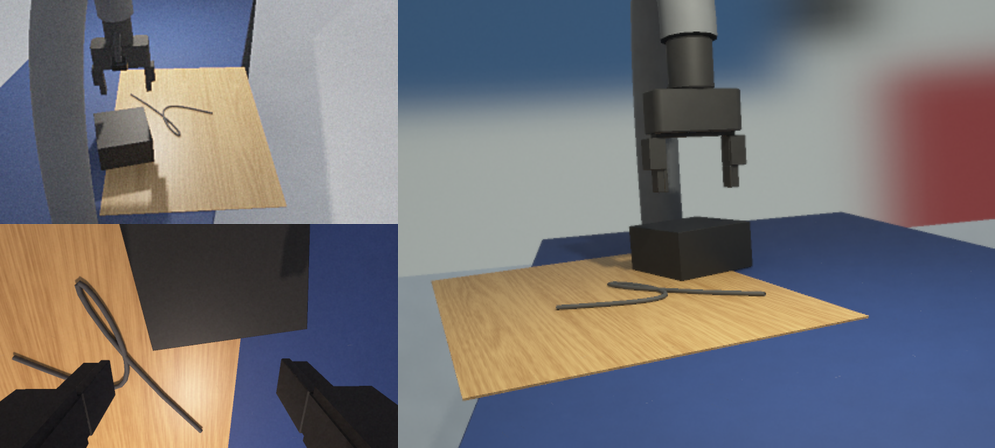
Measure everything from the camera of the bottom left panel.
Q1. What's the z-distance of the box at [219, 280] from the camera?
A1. 15.6 cm

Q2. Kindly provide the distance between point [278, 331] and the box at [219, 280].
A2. 6.2 cm

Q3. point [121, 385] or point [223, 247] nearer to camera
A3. point [223, 247]

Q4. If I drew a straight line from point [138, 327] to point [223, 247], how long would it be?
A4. 13.8 cm

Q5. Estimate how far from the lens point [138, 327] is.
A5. 24.3 cm

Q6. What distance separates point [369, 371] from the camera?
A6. 26.2 cm

